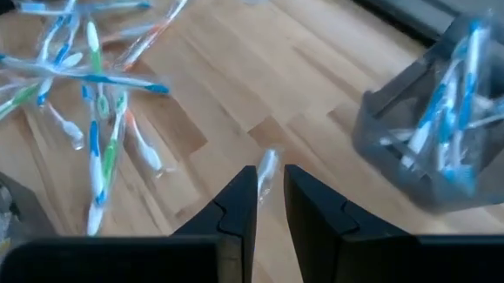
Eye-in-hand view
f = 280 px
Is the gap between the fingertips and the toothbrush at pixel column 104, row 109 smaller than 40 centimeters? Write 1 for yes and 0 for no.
1

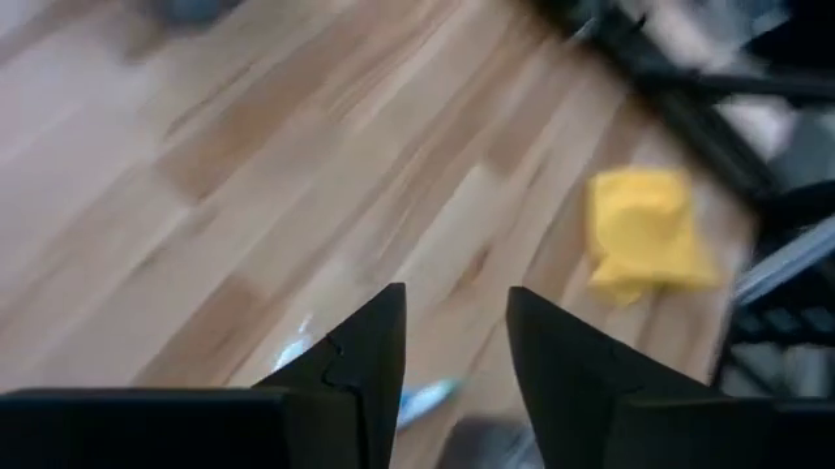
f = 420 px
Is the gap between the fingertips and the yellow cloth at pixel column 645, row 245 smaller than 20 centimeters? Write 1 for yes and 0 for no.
0

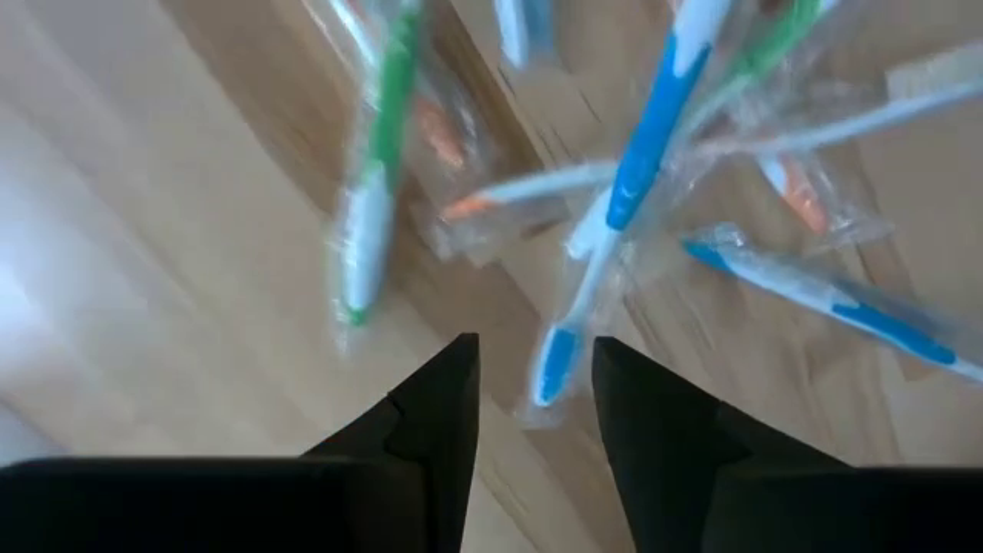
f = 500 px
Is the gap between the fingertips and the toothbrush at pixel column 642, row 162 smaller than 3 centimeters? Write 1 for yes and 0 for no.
0

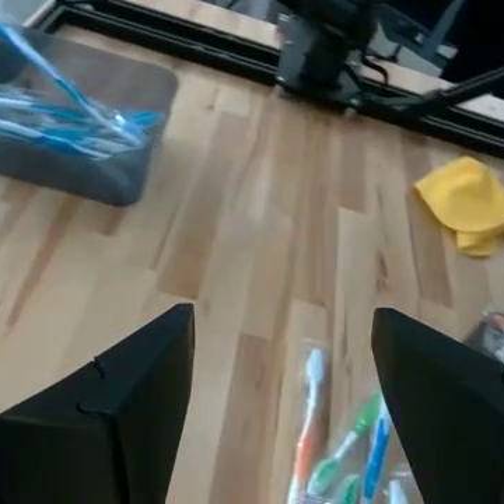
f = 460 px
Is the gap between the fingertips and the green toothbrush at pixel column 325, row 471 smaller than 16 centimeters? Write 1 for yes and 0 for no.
0

